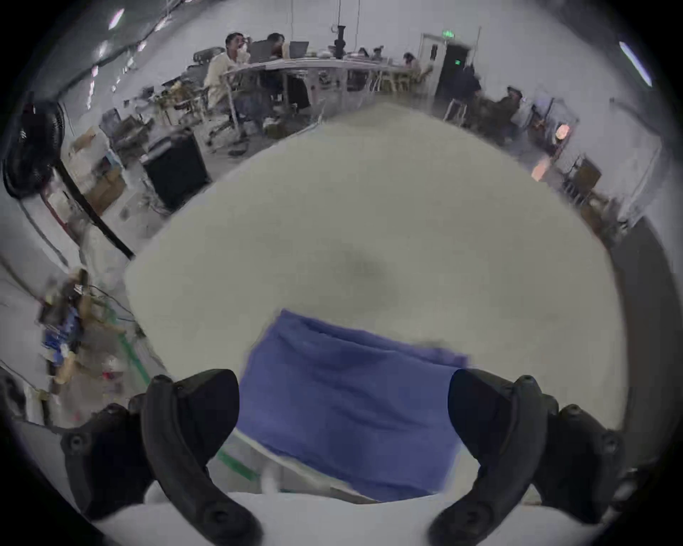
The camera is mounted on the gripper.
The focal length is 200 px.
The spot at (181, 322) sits 22.9 centimeters from the camera.
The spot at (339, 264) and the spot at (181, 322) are 25.4 centimeters apart.
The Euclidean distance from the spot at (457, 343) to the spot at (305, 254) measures 26.0 centimeters.
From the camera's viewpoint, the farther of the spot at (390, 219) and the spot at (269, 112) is the spot at (269, 112).
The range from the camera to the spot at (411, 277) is 29.5 centimeters.
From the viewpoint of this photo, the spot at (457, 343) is 24.8 centimeters away.
